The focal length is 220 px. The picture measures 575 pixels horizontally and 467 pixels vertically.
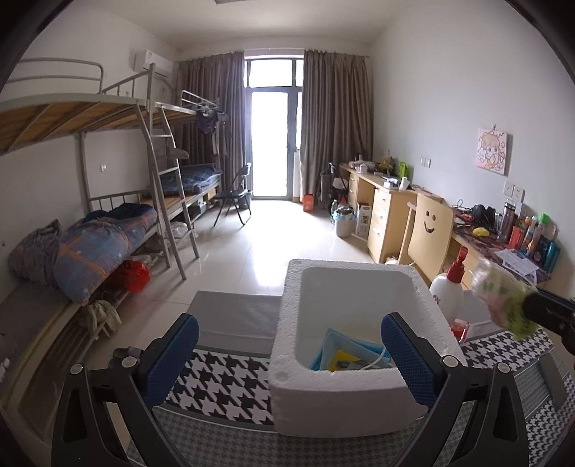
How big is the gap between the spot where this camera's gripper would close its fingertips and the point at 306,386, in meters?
0.062

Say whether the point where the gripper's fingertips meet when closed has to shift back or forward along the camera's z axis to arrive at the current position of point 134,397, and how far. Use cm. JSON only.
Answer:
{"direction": "back", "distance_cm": 8.7}

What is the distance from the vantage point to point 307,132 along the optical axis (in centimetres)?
318.4

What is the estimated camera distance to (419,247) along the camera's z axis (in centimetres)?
119.0

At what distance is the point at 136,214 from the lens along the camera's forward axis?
1.393m

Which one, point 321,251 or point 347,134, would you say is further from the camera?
point 347,134

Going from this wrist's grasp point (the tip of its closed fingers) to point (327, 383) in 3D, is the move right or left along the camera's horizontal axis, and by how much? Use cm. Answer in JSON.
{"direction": "right", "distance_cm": 2.7}

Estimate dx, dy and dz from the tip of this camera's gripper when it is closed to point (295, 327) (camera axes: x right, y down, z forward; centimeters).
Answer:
(0.5, 3.2, 5.5)

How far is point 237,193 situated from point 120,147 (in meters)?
1.760

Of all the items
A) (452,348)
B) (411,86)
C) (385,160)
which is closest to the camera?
(452,348)

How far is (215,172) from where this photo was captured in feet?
10.432

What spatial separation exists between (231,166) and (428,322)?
3.658m

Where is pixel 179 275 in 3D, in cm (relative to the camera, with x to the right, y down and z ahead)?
(-95.9, 22.0, 177.1)

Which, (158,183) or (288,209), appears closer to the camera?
(158,183)

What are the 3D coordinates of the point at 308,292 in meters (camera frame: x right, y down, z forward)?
(0.024, 0.052, 0.271)

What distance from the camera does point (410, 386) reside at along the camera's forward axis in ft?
0.229

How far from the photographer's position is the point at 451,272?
265mm

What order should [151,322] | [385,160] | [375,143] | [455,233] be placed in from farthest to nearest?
[375,143] > [385,160] > [151,322] > [455,233]

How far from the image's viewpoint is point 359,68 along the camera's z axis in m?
2.623

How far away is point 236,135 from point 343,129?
1738 mm

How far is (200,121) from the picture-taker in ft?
7.280

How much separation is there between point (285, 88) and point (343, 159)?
1590 millimetres

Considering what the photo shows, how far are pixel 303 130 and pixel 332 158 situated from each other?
66.7 centimetres

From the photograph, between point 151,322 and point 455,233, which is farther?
point 151,322

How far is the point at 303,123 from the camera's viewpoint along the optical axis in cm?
312.4

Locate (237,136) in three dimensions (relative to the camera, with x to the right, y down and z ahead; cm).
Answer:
(-84.1, -183.5, 316.4)

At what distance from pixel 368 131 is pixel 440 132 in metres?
1.868
